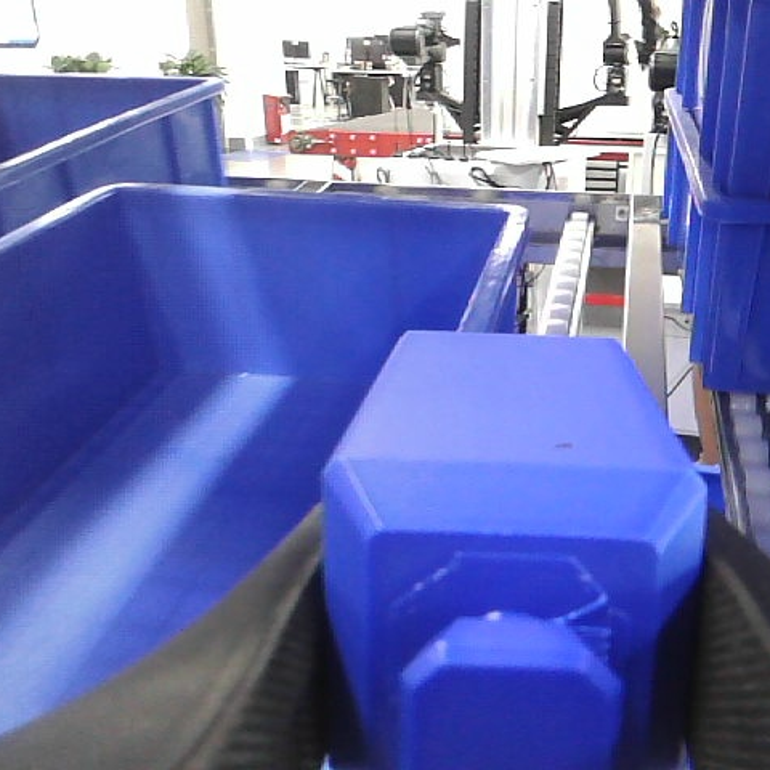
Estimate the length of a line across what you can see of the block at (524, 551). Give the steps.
Real span ≈ 4.4 cm
Edges: (324, 551), (703, 551)
Span in the image = 703 - 324 = 379 px
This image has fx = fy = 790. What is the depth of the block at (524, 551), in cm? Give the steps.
Distance from the camera = focal length × real span / span in the image = 790 × 4.4 / 379 = 9.2 cm
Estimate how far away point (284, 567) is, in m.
0.096
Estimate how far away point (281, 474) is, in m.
0.586
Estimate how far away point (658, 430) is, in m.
0.107
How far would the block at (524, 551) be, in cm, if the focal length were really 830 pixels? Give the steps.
Distance from the camera = focal length × real span / span in the image = 830 × 4.4 / 379 = 9.6 cm
